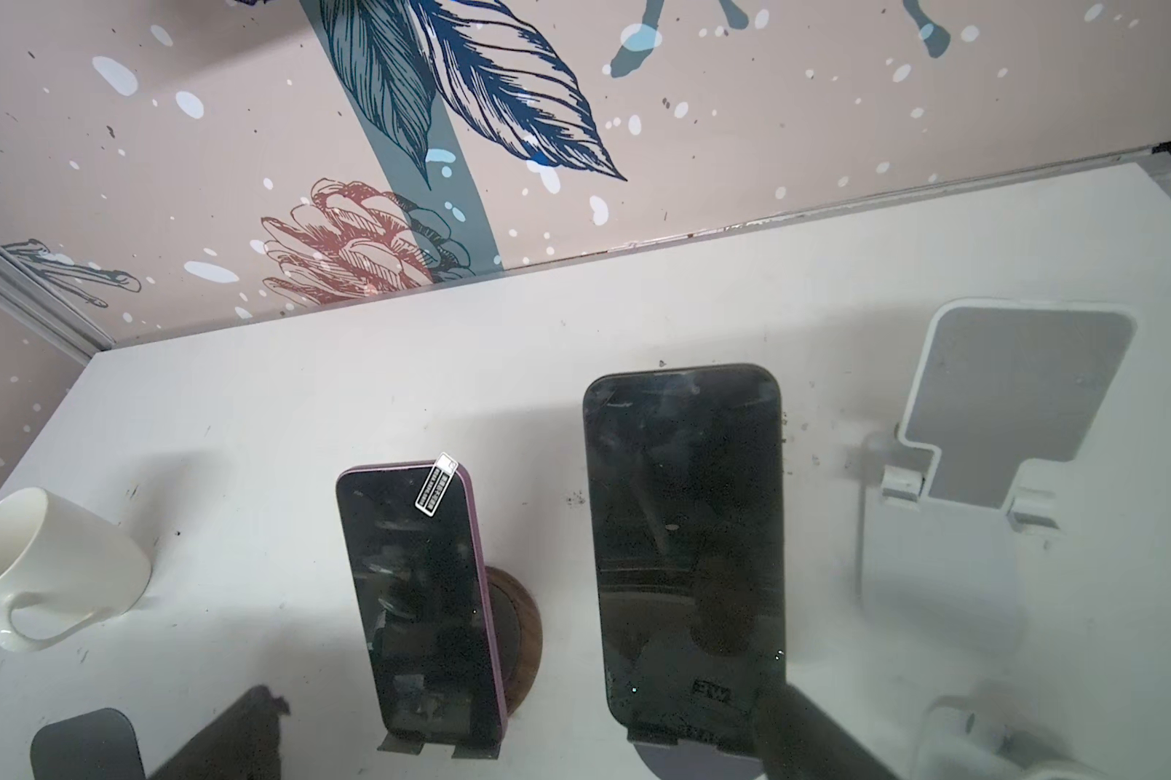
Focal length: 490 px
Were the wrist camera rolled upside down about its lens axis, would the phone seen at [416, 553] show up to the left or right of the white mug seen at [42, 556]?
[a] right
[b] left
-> b
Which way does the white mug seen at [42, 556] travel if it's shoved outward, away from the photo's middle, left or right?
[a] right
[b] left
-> b
